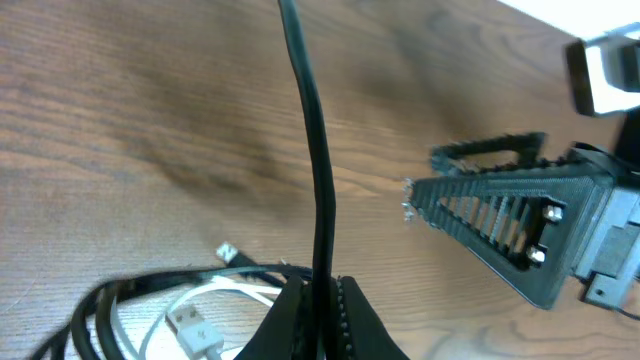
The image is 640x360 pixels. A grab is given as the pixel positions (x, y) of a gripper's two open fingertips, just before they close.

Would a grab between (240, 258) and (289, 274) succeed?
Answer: No

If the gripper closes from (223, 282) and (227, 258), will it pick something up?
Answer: Yes

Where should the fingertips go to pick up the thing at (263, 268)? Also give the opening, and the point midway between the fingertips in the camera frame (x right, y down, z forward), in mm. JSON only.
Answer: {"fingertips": [[243, 254], [243, 284]], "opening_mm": 29, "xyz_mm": [-78, 89, 321]}

